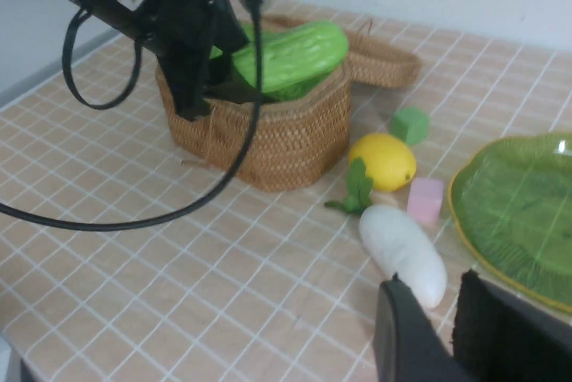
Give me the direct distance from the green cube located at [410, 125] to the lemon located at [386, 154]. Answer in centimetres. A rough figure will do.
Around 9 cm, point to point.
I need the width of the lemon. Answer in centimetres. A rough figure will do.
I'd put it at 8 cm.
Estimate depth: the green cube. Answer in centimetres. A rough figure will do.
I'd estimate 64 cm.
